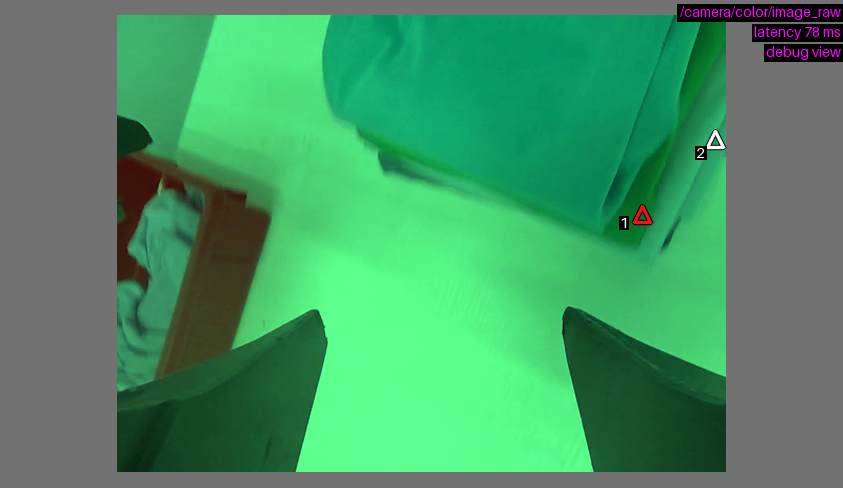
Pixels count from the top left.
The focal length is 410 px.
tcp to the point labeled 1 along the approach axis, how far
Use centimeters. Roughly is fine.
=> 9 cm.
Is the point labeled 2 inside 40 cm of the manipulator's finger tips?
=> Yes.
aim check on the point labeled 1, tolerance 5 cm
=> No.
